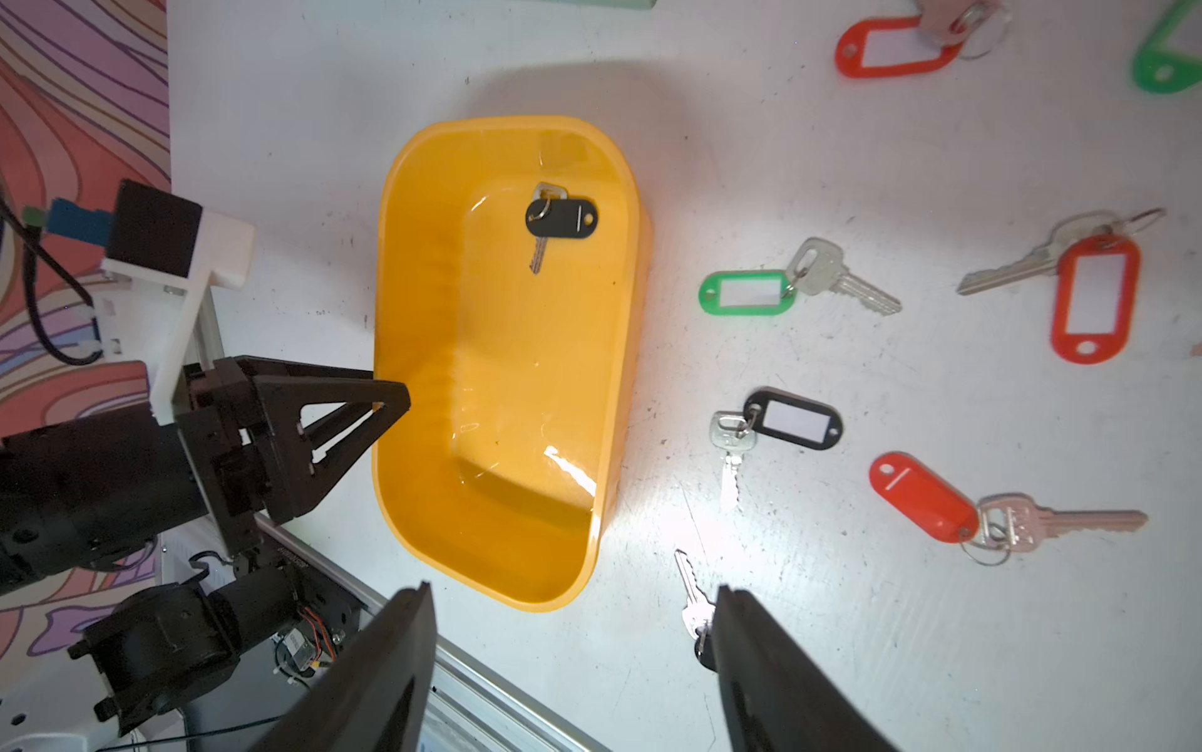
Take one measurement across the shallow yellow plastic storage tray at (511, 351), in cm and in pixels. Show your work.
Physical size ≈ 25.7 cm
Edges: (499, 599), (520, 118)
Apparent size = √((520 - 499)² + (599 - 118)²) = 481 px
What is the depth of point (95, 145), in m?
0.444
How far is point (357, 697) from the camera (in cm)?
6.5
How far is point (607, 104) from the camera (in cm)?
25.4
